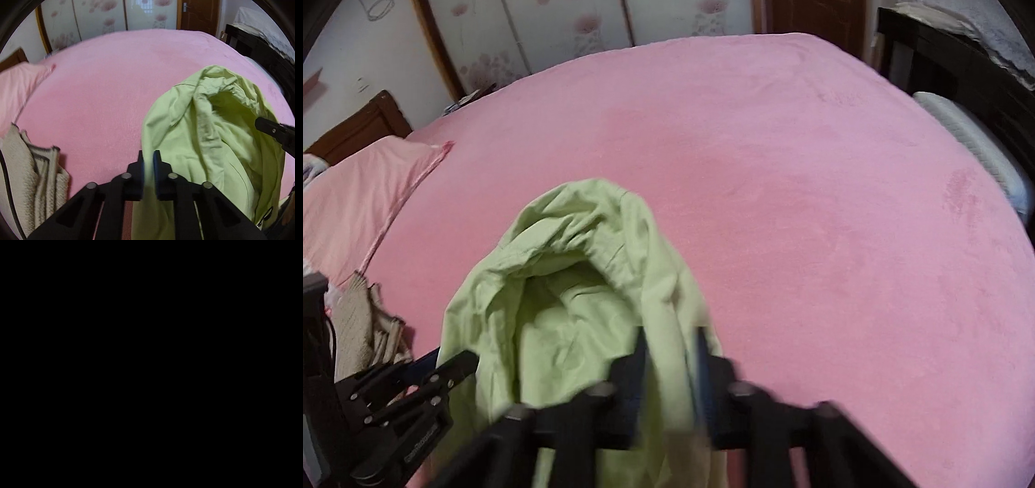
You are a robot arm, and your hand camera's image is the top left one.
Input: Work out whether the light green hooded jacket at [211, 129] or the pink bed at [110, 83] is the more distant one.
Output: pink bed
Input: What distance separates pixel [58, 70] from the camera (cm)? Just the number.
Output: 38.8
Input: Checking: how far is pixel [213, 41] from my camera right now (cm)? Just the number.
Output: 50.4
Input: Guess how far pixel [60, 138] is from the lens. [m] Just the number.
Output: 0.167
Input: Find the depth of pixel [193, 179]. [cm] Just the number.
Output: 11.2
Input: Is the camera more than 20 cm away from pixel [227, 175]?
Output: Nope
